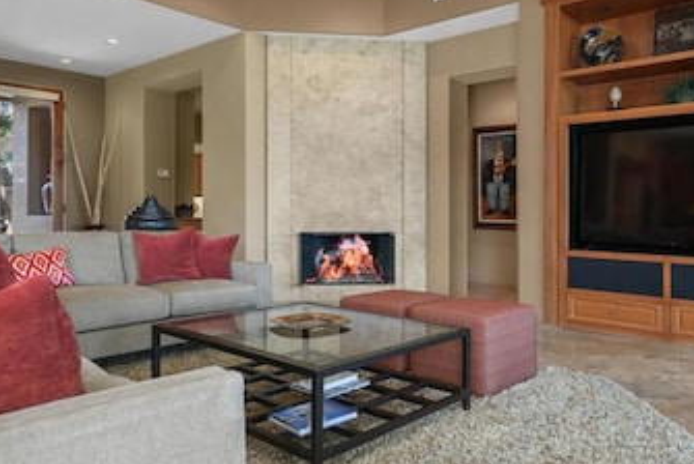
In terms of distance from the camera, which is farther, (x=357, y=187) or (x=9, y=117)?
(x=9, y=117)

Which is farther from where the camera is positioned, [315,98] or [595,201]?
[315,98]

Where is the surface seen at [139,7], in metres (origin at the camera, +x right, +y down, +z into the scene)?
(-1.75, -1.96, 5.17)

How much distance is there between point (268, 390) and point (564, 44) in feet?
11.6

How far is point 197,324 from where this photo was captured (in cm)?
283

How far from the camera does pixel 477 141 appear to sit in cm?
663

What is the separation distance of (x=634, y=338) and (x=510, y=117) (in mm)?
3221

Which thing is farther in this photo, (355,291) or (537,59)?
(355,291)

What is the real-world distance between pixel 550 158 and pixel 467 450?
288 cm

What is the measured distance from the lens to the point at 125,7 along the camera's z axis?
518cm

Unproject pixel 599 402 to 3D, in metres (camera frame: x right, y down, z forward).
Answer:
(1.20, 0.81, 2.59)

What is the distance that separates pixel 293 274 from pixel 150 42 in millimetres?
2866

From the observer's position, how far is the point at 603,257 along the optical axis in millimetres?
4133

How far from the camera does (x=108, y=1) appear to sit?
5040 millimetres

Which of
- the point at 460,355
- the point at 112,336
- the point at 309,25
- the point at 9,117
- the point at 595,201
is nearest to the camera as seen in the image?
the point at 460,355

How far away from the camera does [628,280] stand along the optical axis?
13.1 feet

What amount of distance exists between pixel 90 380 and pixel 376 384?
52.3 inches

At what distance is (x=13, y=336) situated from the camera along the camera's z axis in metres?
1.26

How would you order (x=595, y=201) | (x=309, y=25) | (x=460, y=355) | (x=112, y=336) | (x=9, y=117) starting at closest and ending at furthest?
1. (x=460, y=355)
2. (x=112, y=336)
3. (x=595, y=201)
4. (x=309, y=25)
5. (x=9, y=117)

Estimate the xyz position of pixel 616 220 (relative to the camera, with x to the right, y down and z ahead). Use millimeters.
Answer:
(2103, -90, 4191)

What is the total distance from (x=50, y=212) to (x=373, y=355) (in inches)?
265

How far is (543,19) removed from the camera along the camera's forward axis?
4.42 meters

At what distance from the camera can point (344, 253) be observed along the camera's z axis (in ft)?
19.7
